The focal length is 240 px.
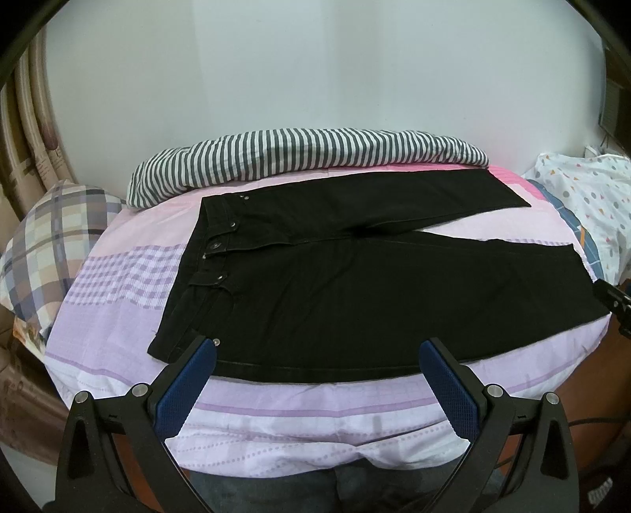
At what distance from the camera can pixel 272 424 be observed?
0.604ft

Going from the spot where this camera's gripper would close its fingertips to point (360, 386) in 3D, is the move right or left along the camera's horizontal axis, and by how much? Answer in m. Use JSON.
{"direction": "right", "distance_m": 0.042}

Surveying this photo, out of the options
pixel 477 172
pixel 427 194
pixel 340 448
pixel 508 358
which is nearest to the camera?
pixel 340 448

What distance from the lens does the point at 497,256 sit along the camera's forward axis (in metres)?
0.322

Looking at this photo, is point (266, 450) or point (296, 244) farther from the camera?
point (296, 244)

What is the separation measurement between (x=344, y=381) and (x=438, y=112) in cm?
76.5

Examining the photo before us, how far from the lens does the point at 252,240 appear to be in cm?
36.7

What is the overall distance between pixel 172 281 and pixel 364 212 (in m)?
0.343

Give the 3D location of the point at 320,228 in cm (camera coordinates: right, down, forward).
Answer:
(0.5, -6.1, 38.4)

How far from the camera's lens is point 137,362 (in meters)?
0.233

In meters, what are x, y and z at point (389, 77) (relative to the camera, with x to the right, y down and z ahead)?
(0.204, -0.528, 0.503)

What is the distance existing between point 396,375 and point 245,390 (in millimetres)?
153

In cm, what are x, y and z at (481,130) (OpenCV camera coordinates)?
(56.2, -46.7, 58.6)

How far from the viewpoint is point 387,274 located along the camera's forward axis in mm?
311

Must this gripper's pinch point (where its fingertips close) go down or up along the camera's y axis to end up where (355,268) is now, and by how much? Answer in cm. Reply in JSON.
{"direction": "up", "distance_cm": 3.3}

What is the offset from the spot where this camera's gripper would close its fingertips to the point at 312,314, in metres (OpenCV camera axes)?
(-0.005, 0.020, 0.145)

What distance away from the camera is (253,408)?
197 millimetres

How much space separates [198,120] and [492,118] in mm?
959

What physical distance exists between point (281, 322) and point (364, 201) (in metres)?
0.285

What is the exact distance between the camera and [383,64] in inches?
18.63

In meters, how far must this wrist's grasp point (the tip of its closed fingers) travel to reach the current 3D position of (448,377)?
0.075

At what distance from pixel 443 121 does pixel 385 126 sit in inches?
7.81

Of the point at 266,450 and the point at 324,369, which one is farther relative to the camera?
the point at 324,369

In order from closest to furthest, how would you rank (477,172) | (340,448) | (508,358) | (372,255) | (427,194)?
(340,448) < (508,358) < (372,255) < (427,194) < (477,172)

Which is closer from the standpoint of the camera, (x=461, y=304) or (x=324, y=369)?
(x=324, y=369)

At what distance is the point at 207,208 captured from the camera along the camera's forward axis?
435 millimetres

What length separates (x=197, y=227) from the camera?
41.7 centimetres
